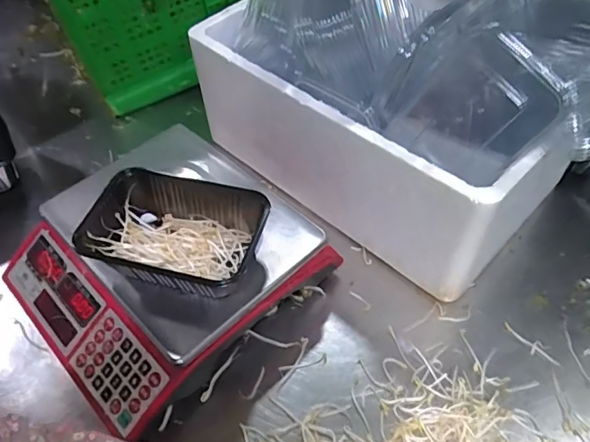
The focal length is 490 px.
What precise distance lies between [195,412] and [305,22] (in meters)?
0.462

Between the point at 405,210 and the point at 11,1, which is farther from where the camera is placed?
the point at 11,1

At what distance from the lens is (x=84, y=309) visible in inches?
22.63

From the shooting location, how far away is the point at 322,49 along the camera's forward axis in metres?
0.565

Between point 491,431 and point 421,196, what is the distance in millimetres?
263

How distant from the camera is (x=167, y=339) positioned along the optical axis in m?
0.502

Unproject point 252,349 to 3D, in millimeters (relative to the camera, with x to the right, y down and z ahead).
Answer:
(-52, 159, 605)

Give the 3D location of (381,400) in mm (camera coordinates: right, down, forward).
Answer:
(98, 204, 553)

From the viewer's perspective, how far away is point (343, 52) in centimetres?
57.2

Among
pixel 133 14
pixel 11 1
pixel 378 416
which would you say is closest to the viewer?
pixel 378 416

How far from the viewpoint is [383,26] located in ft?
1.932

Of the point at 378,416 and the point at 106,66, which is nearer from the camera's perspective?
the point at 378,416

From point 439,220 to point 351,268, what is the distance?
6.46 inches

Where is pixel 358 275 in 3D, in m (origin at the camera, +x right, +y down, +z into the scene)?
(0.086, 0.074, 0.659)

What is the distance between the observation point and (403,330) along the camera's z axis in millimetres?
603

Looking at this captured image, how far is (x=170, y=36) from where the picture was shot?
839mm

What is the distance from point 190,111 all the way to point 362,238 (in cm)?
40.9

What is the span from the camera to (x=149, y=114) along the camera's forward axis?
89.1 centimetres

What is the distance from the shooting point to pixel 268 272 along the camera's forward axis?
1.769 feet

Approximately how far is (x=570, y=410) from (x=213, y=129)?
622mm

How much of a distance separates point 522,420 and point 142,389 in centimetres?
41.0

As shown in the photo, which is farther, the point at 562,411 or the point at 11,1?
the point at 11,1

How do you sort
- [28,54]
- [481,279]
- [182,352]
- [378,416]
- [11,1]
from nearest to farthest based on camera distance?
[182,352], [378,416], [481,279], [28,54], [11,1]
